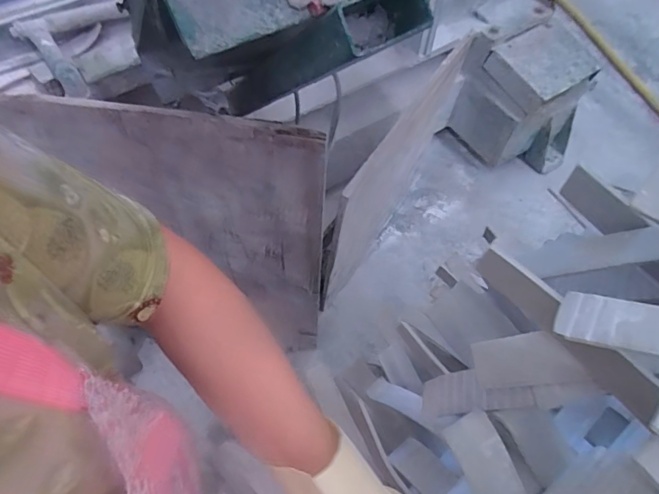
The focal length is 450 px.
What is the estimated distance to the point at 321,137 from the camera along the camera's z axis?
2.146 ft

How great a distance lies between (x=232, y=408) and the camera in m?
0.29

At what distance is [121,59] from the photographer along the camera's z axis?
790 mm

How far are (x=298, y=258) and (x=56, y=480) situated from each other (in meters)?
0.74

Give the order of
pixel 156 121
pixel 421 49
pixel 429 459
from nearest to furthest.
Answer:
pixel 429 459 → pixel 156 121 → pixel 421 49

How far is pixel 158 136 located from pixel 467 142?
123.3 cm

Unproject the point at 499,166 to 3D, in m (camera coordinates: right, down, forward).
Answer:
(0.613, -0.289, 1.631)

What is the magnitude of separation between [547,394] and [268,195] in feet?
1.82

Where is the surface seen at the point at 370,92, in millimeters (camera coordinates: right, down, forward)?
(130, -479, 1423)

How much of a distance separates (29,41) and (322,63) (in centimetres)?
52.8

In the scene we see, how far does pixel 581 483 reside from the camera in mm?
300

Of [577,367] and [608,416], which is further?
[608,416]

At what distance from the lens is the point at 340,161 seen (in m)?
1.34

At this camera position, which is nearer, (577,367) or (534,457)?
(577,367)

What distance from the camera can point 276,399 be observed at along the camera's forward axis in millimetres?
271

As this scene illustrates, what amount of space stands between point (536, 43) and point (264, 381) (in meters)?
1.49

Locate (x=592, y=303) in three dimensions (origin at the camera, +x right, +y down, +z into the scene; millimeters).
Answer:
(145, 31, 246)

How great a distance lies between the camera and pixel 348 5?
429 millimetres

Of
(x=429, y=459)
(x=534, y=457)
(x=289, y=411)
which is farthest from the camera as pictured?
(x=429, y=459)

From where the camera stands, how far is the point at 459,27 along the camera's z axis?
143.1 centimetres

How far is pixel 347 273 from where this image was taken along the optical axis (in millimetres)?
1299

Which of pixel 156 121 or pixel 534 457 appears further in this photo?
pixel 156 121

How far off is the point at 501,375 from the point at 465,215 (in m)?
1.30
